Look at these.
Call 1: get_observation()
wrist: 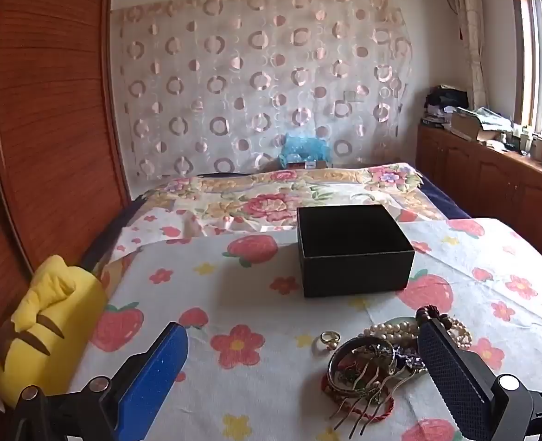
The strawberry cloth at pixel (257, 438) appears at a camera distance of 17.7 centimeters.
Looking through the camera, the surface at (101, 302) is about 56.3 centimeters away.
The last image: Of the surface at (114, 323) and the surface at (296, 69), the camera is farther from the surface at (296, 69).
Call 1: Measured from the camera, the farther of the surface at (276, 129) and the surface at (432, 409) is the surface at (276, 129).
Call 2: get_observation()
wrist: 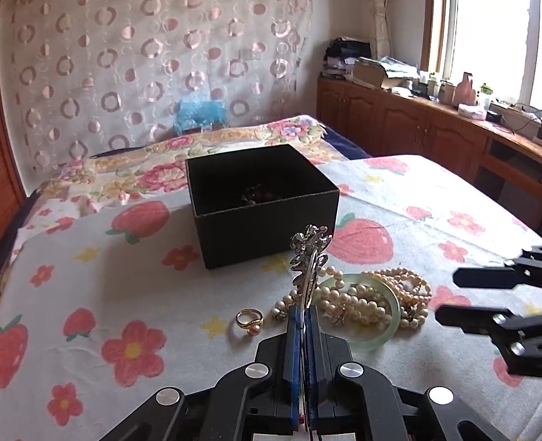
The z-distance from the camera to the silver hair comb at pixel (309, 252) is 14.1 centimeters.
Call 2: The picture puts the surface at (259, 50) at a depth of 187.9 centimeters.
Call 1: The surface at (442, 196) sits 120.4 centimeters from the camera.
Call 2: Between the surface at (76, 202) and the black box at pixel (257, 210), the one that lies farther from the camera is the surface at (76, 202).
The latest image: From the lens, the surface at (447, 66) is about 157.6 centimeters away.
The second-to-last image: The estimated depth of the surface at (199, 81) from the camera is 193.2 centimeters.
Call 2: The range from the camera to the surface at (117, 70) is 157.1 centimeters.
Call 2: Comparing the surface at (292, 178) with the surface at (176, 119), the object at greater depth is the surface at (176, 119).
